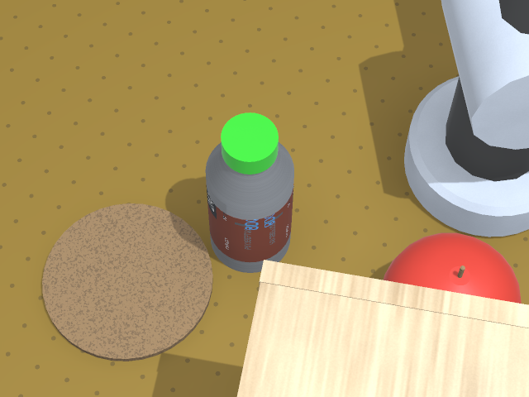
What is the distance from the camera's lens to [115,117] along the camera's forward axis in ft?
2.463

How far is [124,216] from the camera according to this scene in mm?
713

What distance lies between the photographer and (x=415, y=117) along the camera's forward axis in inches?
28.10

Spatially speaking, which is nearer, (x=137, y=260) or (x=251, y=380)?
(x=251, y=380)

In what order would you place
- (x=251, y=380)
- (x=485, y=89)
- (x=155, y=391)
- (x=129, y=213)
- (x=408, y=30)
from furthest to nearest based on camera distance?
(x=408, y=30) → (x=129, y=213) → (x=155, y=391) → (x=485, y=89) → (x=251, y=380)

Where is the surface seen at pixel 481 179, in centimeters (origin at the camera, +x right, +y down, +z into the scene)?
(12.8, -1.1, 69.1)

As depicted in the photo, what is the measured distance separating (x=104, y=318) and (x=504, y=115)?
0.842 feet

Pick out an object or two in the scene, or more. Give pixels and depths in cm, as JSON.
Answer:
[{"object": "bottle", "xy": [250, 193], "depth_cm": 62.3}]

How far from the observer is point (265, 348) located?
0.487 m

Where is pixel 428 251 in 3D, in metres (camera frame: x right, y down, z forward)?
(0.089, 0.028, 0.634)

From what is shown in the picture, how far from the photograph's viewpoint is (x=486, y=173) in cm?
68.5

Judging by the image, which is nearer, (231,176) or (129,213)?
(231,176)

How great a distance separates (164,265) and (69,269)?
57mm

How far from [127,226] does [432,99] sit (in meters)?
0.202

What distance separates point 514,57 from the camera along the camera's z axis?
57.6 centimetres

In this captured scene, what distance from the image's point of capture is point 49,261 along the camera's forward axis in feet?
2.289

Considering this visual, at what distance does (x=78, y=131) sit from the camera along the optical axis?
746mm

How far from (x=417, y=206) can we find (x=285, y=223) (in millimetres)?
100
